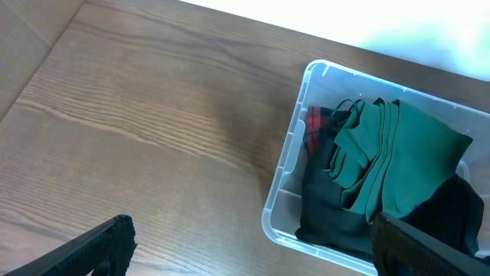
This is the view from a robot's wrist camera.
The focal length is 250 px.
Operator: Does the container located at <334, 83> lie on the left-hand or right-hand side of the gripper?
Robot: Going by the photo, right.
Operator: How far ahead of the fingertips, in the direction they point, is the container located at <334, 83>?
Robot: Roughly 0.343 m.
